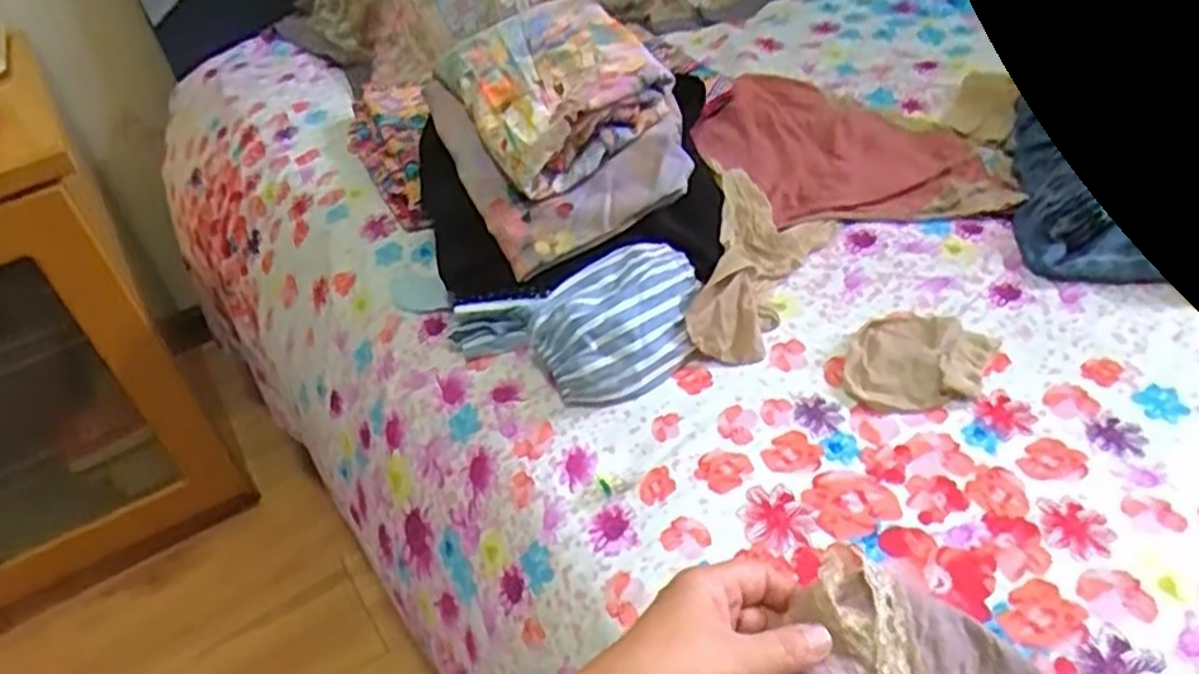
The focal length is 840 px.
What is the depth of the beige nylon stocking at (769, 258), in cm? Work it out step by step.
Endpoints: (769, 202), (691, 341)
True span ≈ 12.1 cm
Span in pixels = √((769 − 691)² + (341 − 202)²) = 159 px
Depth = focal length × true span ÷ span in pixels = 840 × 12.1 ÷ 159 = 63.9 cm
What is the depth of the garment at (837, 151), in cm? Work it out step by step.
Endpoints: (705, 109), (1012, 209)
True span ≈ 28.1 cm
Span in pixels = √((1012 − 705)² + (209 − 109)²) = 323 px
Depth = focal length × true span ÷ span in pixels = 840 × 28.1 ÷ 323 = 73.1 cm
